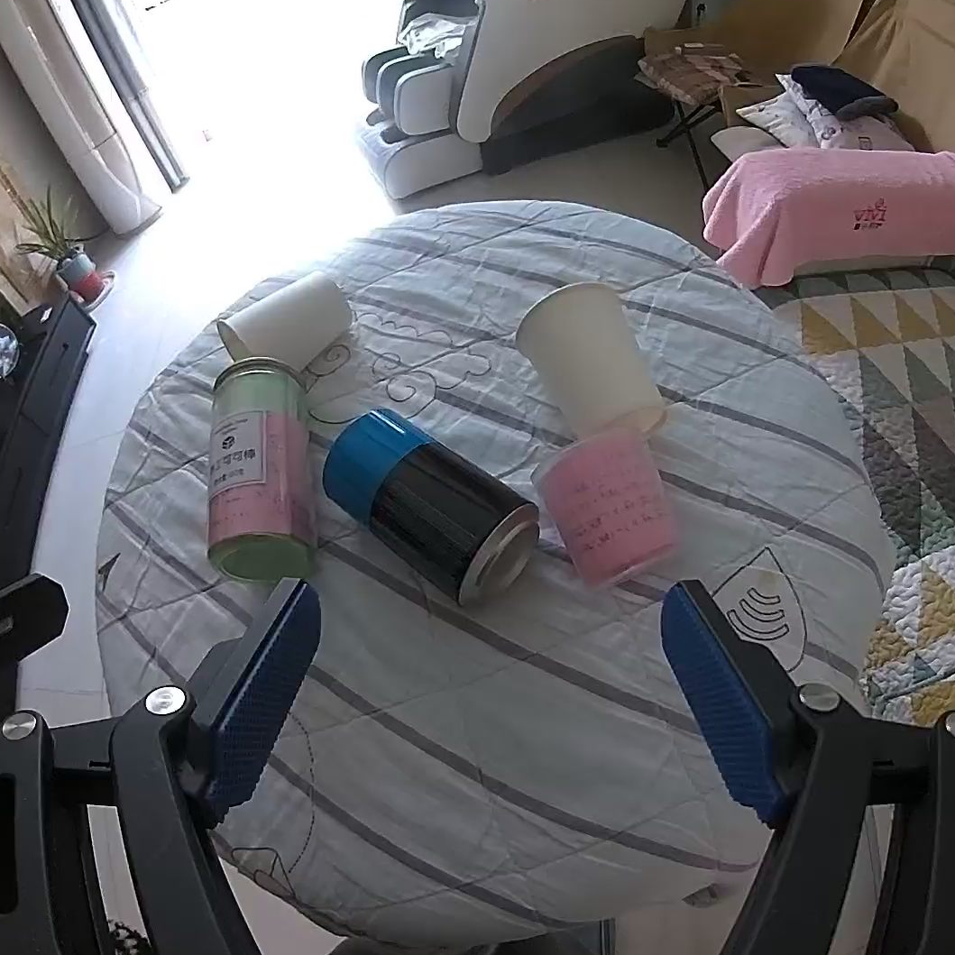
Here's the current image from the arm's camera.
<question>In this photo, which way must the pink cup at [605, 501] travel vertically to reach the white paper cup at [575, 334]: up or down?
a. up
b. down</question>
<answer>a. up</answer>
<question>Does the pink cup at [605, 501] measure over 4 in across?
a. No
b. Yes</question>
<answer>a. No</answer>
